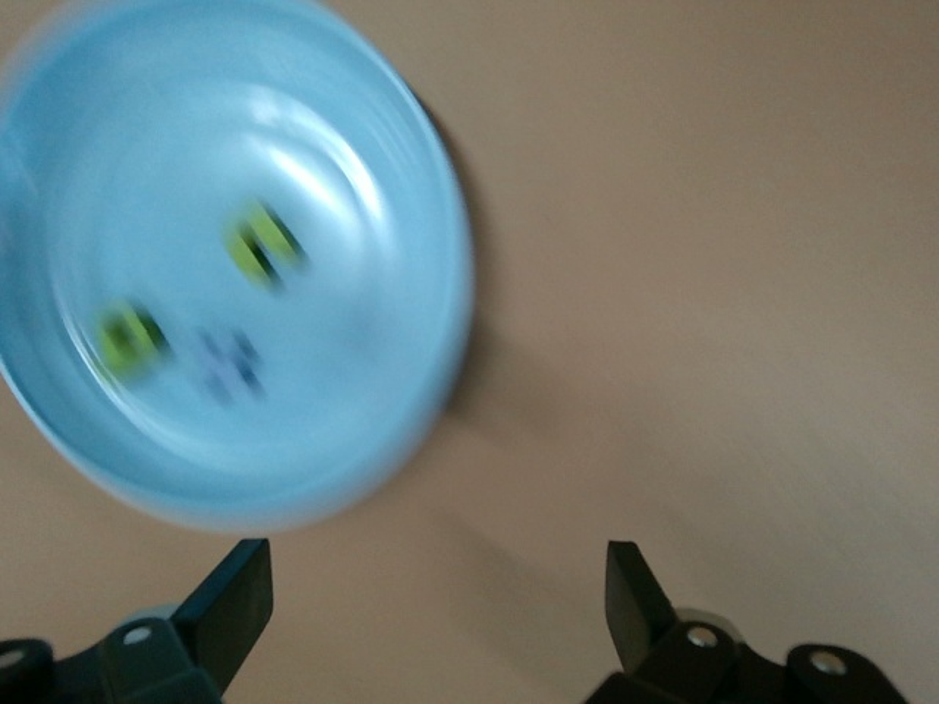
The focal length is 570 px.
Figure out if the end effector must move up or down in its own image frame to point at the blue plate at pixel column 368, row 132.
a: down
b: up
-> b
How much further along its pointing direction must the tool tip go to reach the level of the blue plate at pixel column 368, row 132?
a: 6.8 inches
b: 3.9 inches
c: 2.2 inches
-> c
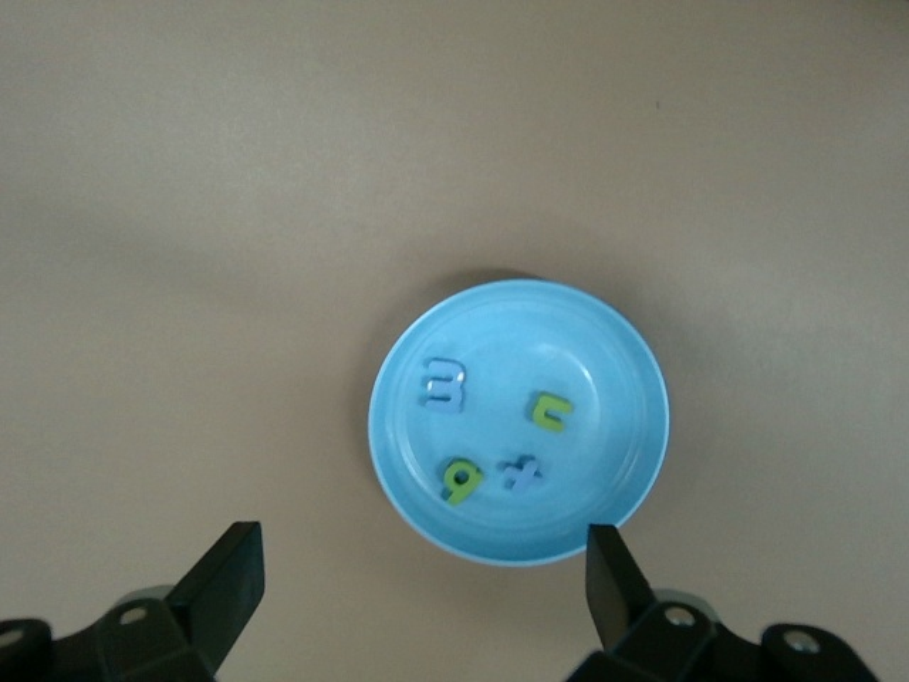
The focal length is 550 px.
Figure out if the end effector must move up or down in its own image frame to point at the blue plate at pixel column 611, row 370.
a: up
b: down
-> a
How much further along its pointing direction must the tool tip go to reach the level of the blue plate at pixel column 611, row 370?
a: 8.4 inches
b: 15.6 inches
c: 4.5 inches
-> a
